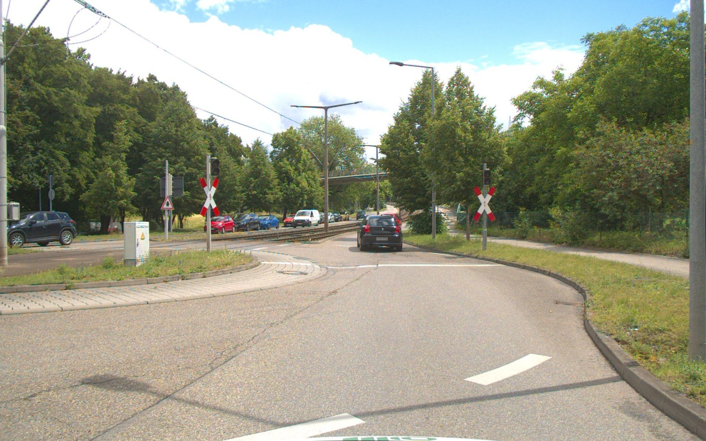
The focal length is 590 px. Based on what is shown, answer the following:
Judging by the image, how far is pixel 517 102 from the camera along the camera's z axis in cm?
3349

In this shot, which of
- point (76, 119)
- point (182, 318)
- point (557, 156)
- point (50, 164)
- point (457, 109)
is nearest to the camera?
point (182, 318)

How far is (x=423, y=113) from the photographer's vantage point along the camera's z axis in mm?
35598

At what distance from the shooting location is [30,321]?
8.22 meters

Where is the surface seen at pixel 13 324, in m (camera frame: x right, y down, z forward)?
(-4.62, 1.37, 7.94)

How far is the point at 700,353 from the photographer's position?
20.6ft

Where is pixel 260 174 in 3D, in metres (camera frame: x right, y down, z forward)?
(-11.36, -4.74, 68.60)

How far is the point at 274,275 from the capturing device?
14.3 m

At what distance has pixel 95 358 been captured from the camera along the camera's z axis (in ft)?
20.4

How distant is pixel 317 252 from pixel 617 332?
16.4 metres

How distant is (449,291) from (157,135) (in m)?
41.8

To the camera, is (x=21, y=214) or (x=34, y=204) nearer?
(x=21, y=214)

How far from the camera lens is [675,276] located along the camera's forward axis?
12500mm

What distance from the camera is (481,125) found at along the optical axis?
2631 centimetres

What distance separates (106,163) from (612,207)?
38.9 metres

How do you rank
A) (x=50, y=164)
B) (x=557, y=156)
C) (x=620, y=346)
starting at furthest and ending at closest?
(x=50, y=164) → (x=557, y=156) → (x=620, y=346)

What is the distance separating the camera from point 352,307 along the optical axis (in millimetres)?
9858

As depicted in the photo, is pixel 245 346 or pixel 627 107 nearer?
pixel 245 346

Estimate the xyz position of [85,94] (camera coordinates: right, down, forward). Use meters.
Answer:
(-21.76, -9.28, 47.27)

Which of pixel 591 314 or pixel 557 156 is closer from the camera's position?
pixel 591 314

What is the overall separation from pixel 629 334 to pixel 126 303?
7.44m

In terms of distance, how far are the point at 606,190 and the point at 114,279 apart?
17.6 metres

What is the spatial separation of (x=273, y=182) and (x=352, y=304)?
2369 inches
